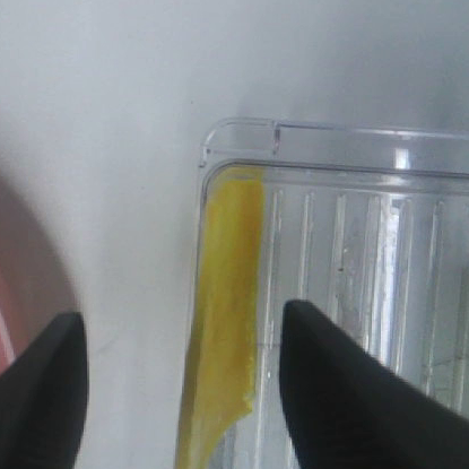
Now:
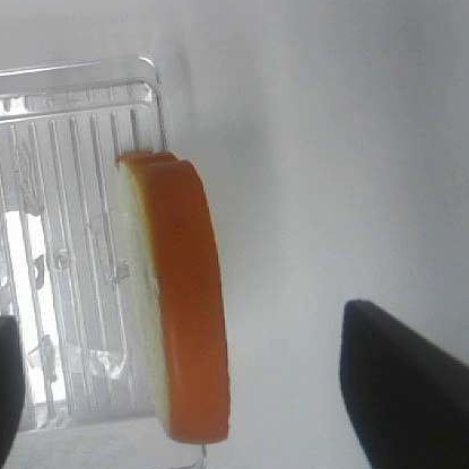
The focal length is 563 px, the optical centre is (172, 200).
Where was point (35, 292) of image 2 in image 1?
hidden
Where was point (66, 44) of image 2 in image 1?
[456, 94]
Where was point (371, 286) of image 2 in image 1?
out of view
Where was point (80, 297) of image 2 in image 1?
out of view
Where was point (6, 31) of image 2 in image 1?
[369, 59]
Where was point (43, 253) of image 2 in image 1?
hidden
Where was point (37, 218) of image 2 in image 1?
hidden
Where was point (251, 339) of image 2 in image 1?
out of view
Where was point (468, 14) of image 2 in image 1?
out of view
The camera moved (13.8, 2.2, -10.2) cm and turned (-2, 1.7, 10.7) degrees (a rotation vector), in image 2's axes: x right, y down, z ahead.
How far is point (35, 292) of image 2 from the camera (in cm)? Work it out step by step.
In image 1: hidden, so can't triangulate
Depth ≈ 30.7 cm
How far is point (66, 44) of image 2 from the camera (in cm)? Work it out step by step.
In image 1: (456, 94)
Lens distortion: small
Corrected for the turn = (456, 94) rotated by (2, -1.7, -10.7) degrees = (412, 26)
Shift in x = 412 − 66 = 346 px
Pixels from centre = 412 − 172 = 240 px
Depth = (focal length × move right − pixels from centre × move ahead) / shift = (563 × 13.8 − 240 × (-10.2)) / 346 = (7769.4 − (-2448)) / 346 = 10217.4 / 346 = 29.5 cm
